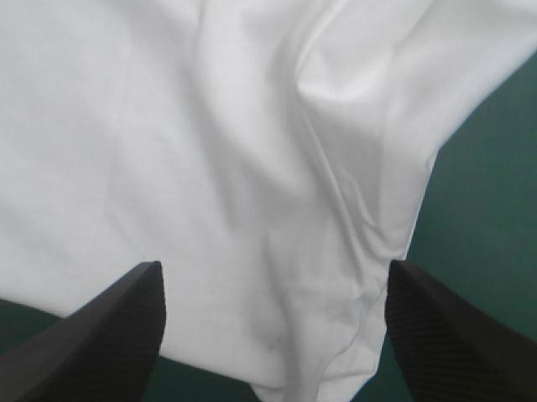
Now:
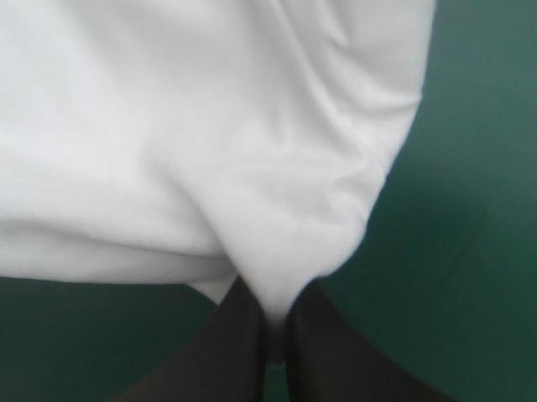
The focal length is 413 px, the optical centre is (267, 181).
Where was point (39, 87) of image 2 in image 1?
[181, 204]
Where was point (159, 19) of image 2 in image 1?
[263, 175]
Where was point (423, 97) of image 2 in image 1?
[416, 235]
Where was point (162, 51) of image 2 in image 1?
[261, 191]
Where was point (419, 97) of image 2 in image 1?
[414, 234]
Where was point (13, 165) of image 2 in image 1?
[157, 250]
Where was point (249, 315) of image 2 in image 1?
on the gripper
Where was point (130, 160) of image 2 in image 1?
[230, 253]
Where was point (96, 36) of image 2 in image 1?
[222, 178]
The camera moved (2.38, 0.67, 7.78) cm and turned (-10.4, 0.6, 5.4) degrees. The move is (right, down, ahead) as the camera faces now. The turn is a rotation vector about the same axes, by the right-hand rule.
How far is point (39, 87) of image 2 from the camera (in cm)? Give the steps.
Match in image 1: (181, 204)
Lens distortion: small
Corrected for the turn = (181, 204) rotated by (10.4, -0.6, -5.4) degrees = (175, 137)
Shift in x = 175 - 39 = 136 px
Pixels from centre = 175 - 267 = -92 px
Depth = (focal length · move right - pixels from centre · move ahead) / shift = (413 · 2.38 - (-92) · 7.78) / 136 = (982.94 - (-715.76)) / 136 = 1698.7 / 136 = 12.5 cm
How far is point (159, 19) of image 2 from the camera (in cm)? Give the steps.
Match in image 1: (263, 175)
Lens distortion: small
Corrected for the turn = (263, 175) rotated by (10.4, -0.6, -5.4) degrees = (254, 100)
Shift in x = 254 - 159 = 95 px
Pixels from centre = 254 - 267 = -13 px
Depth = (focal length · move right - pixels from centre · move ahead) / shift = (413 · 2.38 - (-13) · 7.78) / 95 = (982.94 - (-101.14)) / 95 = 1084.08 / 95 = 11.4 cm
